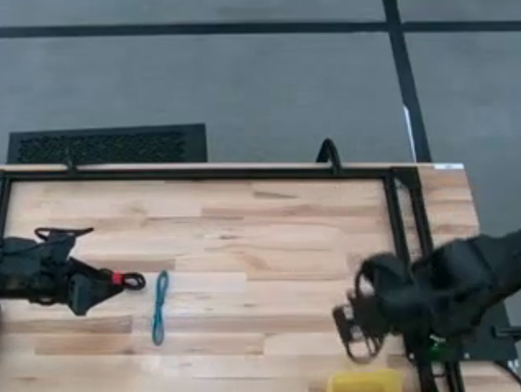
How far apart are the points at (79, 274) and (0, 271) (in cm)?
11.3
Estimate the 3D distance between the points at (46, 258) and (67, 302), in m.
0.077
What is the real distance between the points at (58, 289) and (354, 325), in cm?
44.6
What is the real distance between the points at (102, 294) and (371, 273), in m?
0.408
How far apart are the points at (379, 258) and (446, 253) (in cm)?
15.7
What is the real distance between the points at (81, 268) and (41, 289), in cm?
10.0
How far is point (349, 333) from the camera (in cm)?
73.5
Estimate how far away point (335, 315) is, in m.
0.757
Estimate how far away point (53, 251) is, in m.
0.796
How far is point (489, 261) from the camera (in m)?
0.606
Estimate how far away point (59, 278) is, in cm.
80.8
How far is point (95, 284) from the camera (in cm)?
82.0
